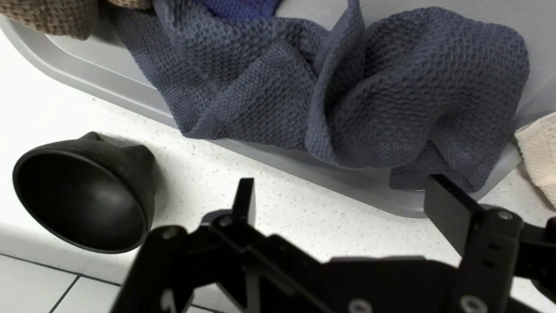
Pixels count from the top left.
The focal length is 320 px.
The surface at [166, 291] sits 0.082 meters from the camera.
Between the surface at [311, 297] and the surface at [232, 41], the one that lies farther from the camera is the surface at [232, 41].
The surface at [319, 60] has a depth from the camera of 0.200 meters.
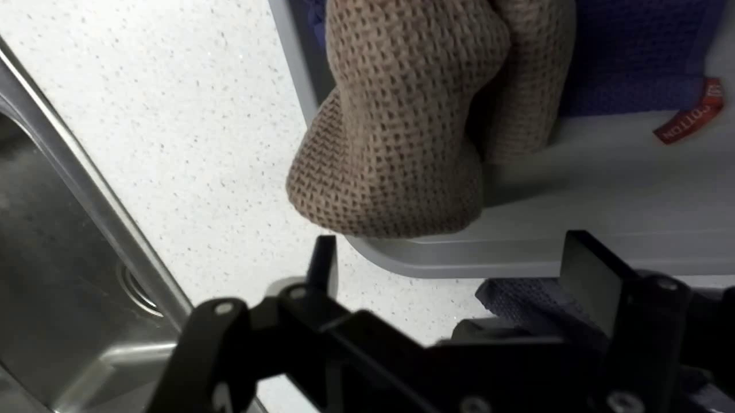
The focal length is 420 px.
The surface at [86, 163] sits 0.343 meters from the camera.
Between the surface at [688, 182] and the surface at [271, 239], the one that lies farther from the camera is the surface at [271, 239].
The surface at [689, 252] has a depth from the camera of 0.239 meters.
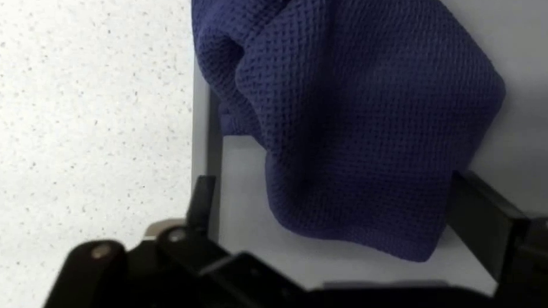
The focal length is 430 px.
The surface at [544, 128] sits 0.309 meters from the camera.
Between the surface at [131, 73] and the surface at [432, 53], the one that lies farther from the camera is the surface at [131, 73].
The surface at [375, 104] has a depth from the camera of 0.276 meters.
